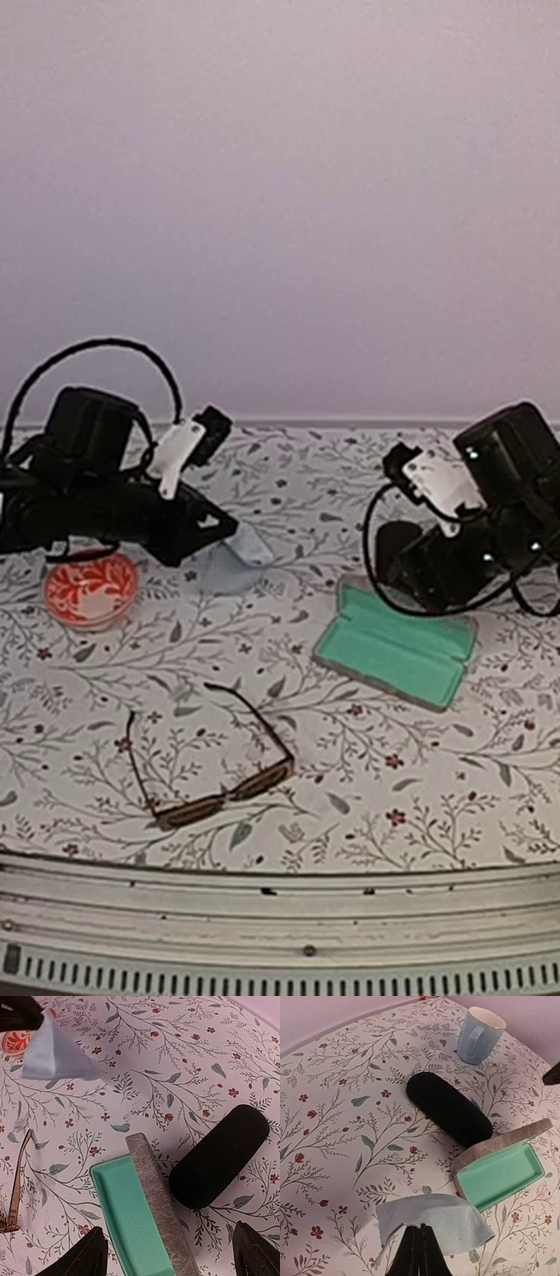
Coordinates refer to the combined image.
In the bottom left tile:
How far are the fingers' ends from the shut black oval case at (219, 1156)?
0.141 metres
